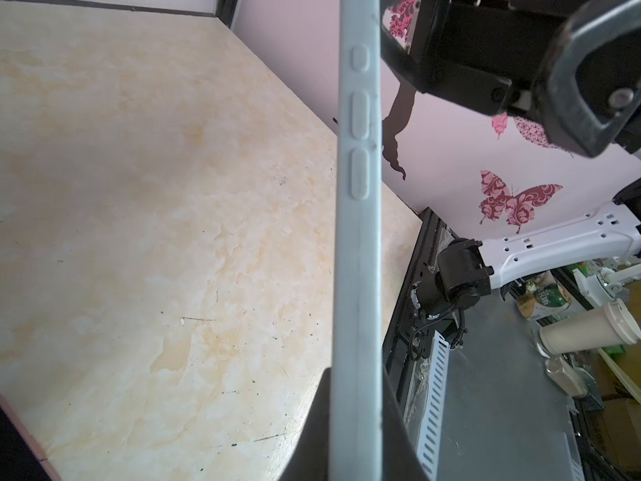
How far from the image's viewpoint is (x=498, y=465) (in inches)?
15.99

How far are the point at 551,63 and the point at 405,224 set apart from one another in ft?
1.92

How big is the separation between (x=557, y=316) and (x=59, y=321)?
1.08 m

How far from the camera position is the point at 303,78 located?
720 mm

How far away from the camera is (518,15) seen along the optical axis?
0.13 m

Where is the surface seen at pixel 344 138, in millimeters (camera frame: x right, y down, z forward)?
(6, -22, 62)

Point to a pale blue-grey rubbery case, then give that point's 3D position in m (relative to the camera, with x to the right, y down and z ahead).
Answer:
(358, 250), at (0.009, 0.002, 0.058)

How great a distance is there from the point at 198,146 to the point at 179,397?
1.068 ft

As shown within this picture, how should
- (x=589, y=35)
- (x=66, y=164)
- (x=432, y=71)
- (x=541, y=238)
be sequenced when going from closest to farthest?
(x=589, y=35) → (x=432, y=71) → (x=66, y=164) → (x=541, y=238)

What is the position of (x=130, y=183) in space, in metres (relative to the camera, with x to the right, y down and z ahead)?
(-0.232, -0.067, 0.359)

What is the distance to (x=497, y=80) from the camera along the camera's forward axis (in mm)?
138

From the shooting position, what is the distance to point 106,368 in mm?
264

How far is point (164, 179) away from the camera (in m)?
0.38

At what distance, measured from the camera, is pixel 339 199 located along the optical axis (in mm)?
61

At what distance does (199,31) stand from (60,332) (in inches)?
23.92

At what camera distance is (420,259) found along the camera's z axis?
1.870ft

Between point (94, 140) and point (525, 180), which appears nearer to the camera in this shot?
point (94, 140)

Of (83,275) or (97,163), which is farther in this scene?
(97,163)
